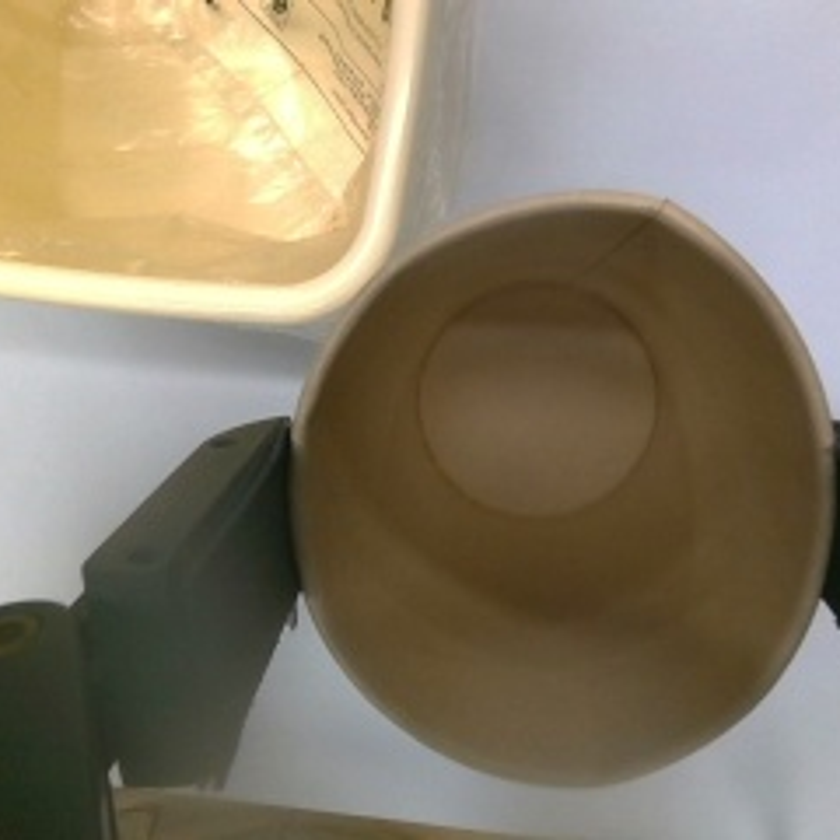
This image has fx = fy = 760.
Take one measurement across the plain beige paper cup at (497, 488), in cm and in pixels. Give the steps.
Physical size ≈ 6.2 cm
Endpoints: (292, 488), (831, 488)
Apparent size = 831 - 292 = 539 px
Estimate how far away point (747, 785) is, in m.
0.359
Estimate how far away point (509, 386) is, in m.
0.162
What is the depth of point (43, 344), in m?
0.316
